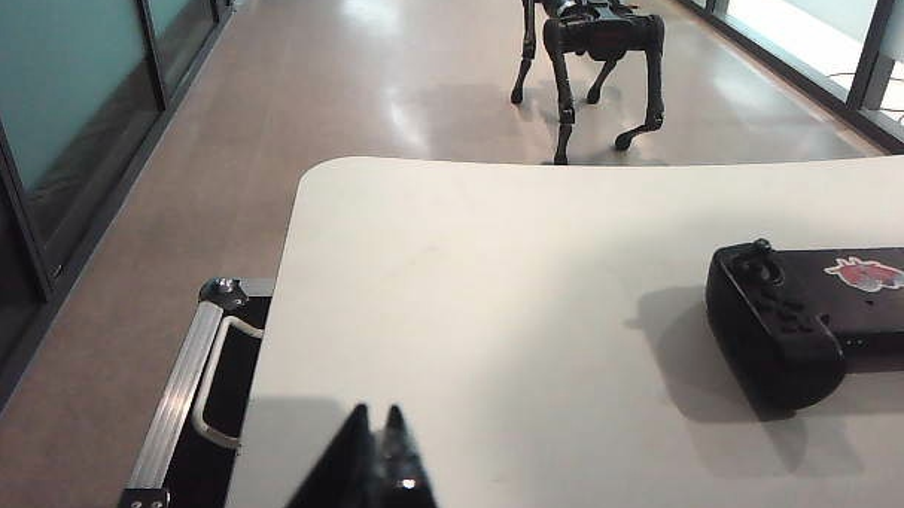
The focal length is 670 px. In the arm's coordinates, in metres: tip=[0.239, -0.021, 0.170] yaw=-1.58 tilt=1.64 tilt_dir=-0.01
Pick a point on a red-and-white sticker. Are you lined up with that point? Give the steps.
Red-and-white sticker: at (869, 276)
Spot straight below the gripper: below the picture
Offset right in the picture ~ 0.270 m
Offset up in the picture ~ 0.290 m
Picture right, in the arm's axes = (cos(yaw), sin(yaw)) = (cos(-1.58), sin(-1.58)) = (-0.009, -1.000)
Picture up, in the arm's axes = (-sin(yaw), cos(yaw)) = (1.000, -0.009)
Move = offset right * picture right + offset up * picture up = 0.270 * (-0.009, -1.000) + 0.290 * (1.000, -0.009) = (0.288, -0.273) m
New position = tip + move = (0.239, -0.021) + (0.288, -0.273) = (0.527, -0.294) m
Length of the move = sqrt(0.288**2 + (-0.273)**2) = 0.397 m
Lined up (within 0.02 m)? 0.397 >= 0.02, so no
